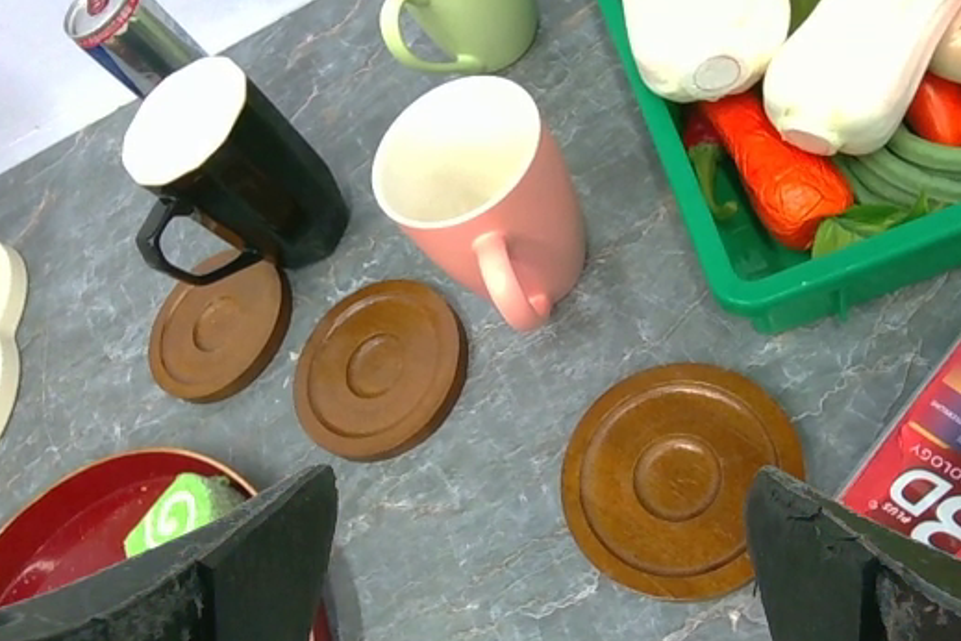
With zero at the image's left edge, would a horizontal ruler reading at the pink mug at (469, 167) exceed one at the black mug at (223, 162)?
yes
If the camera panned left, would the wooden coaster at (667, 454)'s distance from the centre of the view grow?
yes
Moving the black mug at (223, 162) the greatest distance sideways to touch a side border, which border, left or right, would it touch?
right
